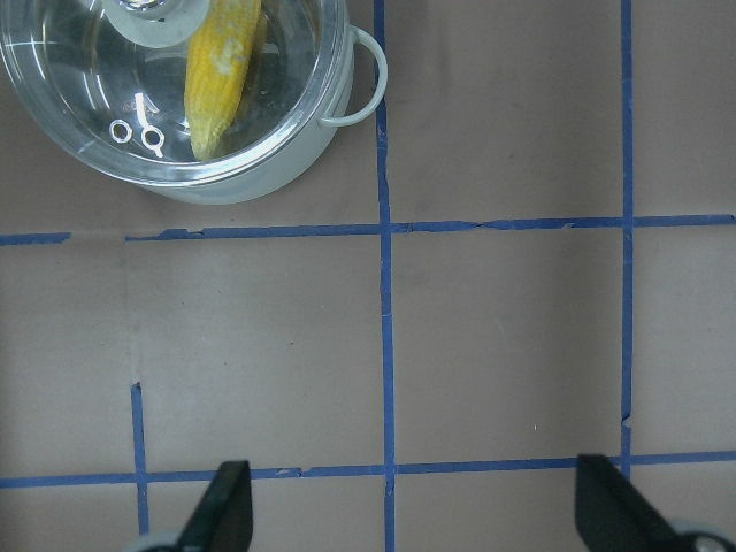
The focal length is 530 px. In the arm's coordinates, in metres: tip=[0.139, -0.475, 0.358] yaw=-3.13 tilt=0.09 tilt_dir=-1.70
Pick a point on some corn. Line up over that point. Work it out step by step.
Corn: at (221, 46)
Where the gripper would land: (380, 334)
Error right in the picture ≈ -0.120 m
Error up in the picture ≈ 0.236 m
Picture right, in the arm's axes = (cos(yaw), sin(yaw)) = (cos(-3.13), sin(-3.13)) = (-1.000, -0.012)
Picture up, in the arm's axes = (-sin(yaw), cos(yaw)) = (0.012, -1.000)
Move = error right × picture right + error up × picture up = -0.120 × (-1.000, -0.012) + 0.236 × (0.012, -1.000) = (0.123, -0.235) m
New position = tip + move = (0.139, -0.475) + (0.123, -0.235) = (0.262, -0.710) m
Length of the move = √(0.123² + (-0.235)²) = 0.265 m
Lined up already (within 0.02 m)? 0.265 ≥ 0.02, so no
